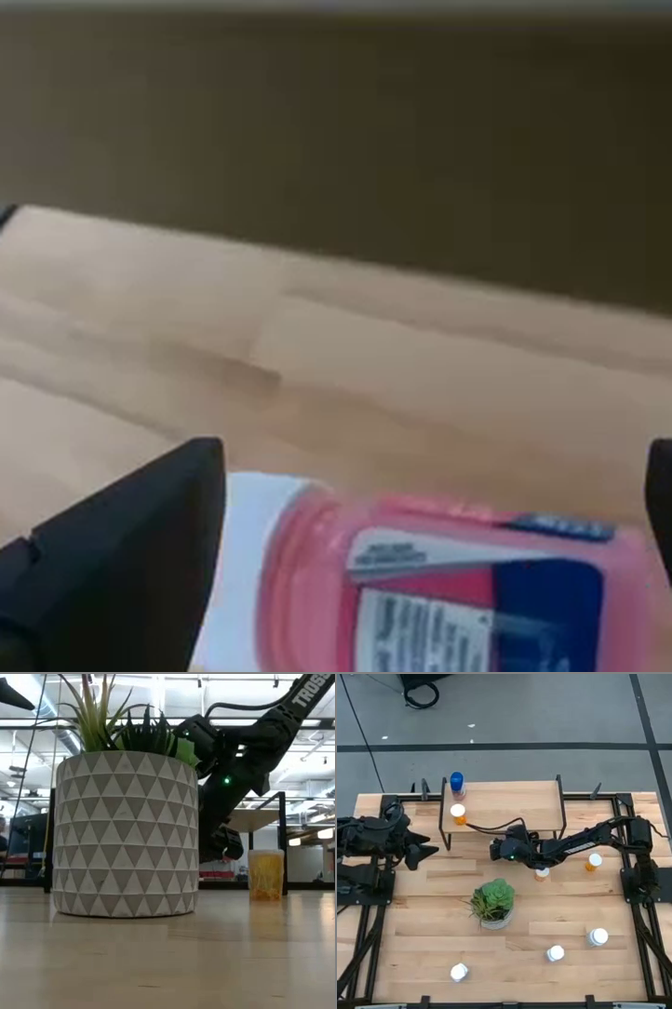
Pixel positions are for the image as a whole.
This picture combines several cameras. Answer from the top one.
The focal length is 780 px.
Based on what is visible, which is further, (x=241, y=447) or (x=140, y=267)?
(x=140, y=267)

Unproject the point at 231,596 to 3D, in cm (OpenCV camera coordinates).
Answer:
(-1.8, 4.7, 14.1)

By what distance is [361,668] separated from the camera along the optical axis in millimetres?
129

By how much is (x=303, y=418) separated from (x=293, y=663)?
0.230ft

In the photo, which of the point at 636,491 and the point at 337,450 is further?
the point at 337,450

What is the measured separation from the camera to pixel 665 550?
3.94 inches

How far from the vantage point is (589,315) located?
18.7 cm

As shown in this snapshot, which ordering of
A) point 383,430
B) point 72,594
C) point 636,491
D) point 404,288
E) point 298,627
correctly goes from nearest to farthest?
point 72,594, point 298,627, point 636,491, point 383,430, point 404,288

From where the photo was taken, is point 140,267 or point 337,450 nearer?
point 337,450

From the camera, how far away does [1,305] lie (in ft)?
0.832

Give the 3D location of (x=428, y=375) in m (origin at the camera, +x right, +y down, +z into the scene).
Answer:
(0.023, 0.010, 0.191)

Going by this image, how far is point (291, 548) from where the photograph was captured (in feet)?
0.455

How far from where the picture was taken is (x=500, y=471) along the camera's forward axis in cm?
17.2

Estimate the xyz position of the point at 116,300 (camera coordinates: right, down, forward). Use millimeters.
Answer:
(-66, -10, 239)

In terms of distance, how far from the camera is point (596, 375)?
0.177 m

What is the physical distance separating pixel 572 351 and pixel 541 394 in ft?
0.045

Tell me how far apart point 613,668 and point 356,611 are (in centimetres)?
4.1

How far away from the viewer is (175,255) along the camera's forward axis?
24.2 cm

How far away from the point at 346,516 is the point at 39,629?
85 mm

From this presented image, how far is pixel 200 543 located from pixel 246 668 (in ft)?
0.188

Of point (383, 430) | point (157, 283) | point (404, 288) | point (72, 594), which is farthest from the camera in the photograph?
point (157, 283)

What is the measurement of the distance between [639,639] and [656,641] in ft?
0.075

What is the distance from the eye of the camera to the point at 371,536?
0.442 feet
